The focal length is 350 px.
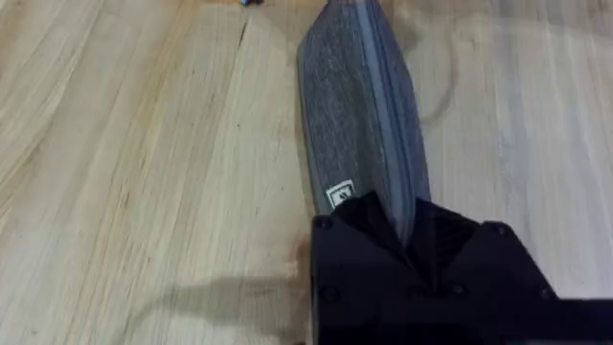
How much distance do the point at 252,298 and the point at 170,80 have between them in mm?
195

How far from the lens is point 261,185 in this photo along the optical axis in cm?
26.9

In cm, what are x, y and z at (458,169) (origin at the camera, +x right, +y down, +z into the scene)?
(12.2, -0.5, 27.6)

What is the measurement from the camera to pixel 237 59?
0.31 meters

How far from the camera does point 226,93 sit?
297 mm

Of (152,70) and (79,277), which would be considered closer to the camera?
(79,277)

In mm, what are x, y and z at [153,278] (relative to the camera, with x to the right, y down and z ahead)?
(-105, 72, 244)

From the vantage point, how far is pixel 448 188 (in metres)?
0.27

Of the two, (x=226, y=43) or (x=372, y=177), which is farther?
(x=226, y=43)

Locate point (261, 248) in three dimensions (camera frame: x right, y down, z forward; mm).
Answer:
(-30, 52, 252)

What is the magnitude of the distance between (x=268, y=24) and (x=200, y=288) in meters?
0.24

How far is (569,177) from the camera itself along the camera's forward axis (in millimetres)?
274

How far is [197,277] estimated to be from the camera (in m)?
0.24

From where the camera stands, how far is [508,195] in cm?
26.9

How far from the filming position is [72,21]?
1.061 feet

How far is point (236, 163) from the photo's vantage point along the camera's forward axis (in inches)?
10.83

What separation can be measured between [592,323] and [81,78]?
14.28 inches

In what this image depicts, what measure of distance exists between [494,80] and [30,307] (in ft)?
1.31

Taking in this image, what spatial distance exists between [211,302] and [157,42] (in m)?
0.23

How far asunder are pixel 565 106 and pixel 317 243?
27.7cm

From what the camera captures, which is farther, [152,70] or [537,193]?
[152,70]

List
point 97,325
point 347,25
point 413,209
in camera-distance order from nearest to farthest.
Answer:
point 413,209 < point 347,25 < point 97,325

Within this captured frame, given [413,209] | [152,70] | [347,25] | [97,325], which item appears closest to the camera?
[413,209]
